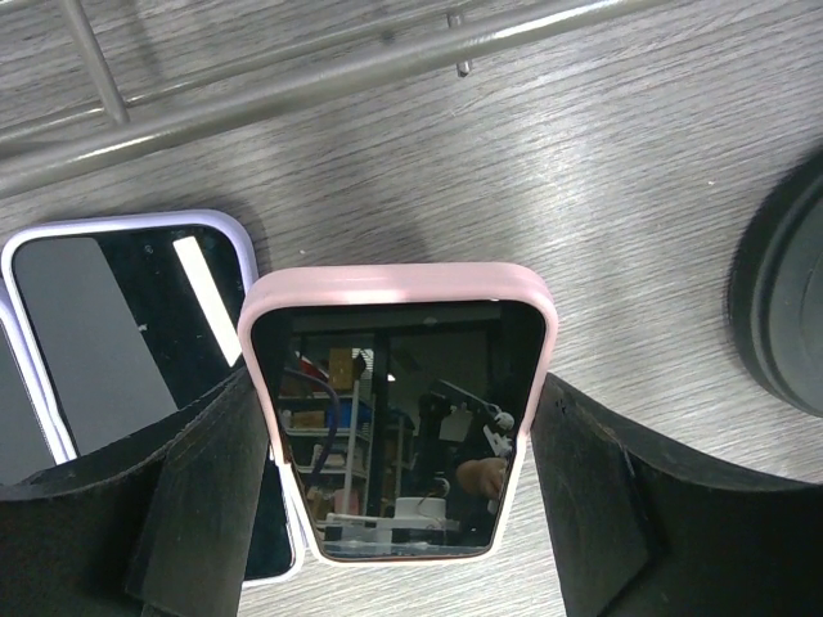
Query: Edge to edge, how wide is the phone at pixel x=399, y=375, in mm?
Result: Roughly 68 mm
